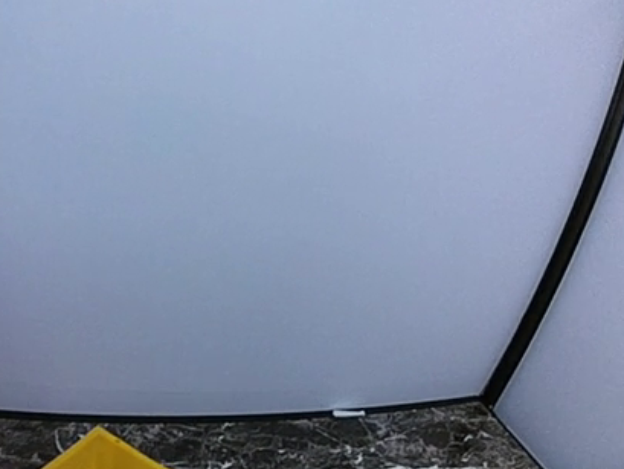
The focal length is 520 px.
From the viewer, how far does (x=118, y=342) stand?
2.216 ft

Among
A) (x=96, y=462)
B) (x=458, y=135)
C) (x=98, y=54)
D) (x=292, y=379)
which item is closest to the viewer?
(x=98, y=54)

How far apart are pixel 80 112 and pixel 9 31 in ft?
0.402

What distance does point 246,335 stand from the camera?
75.8 centimetres

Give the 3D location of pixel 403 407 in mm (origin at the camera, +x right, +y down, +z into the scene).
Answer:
(178, 325, 951)

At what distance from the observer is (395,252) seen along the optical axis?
0.807 m

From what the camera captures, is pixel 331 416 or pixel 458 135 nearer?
pixel 458 135

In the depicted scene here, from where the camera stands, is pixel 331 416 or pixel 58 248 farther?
pixel 331 416

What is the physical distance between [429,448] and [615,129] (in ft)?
2.238

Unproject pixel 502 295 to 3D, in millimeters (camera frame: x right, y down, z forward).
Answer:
(373, 116, 973)

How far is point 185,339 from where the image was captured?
0.717 metres

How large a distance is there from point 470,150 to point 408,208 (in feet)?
0.449

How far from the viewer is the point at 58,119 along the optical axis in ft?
1.715

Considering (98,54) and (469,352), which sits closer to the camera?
(98,54)

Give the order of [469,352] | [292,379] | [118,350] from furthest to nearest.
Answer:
[469,352], [292,379], [118,350]

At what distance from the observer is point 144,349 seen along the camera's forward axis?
0.696m

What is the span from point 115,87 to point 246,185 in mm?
206

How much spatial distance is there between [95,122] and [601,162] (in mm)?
880

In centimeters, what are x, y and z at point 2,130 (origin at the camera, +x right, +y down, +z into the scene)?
(-33.9, -11.7, 49.9)

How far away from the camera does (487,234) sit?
34.57 inches

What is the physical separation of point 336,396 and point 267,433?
0.541 feet

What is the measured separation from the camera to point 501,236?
0.897 m

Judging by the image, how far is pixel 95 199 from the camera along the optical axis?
1.905ft
